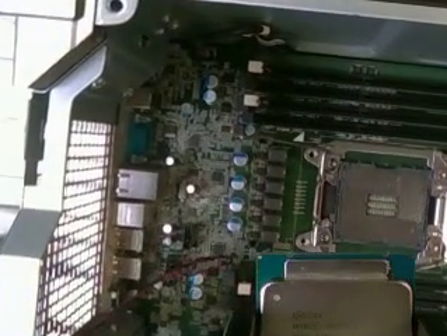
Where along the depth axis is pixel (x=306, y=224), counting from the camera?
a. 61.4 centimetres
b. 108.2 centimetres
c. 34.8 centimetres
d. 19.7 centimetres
c
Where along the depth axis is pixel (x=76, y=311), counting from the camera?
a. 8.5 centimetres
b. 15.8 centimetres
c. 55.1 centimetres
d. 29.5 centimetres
d
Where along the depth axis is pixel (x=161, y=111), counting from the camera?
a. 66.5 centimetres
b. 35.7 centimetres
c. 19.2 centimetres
b
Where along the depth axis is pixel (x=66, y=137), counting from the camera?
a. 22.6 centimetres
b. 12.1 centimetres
a
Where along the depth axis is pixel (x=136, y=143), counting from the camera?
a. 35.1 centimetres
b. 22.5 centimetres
a
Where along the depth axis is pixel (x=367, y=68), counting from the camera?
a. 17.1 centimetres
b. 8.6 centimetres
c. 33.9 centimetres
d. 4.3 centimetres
c
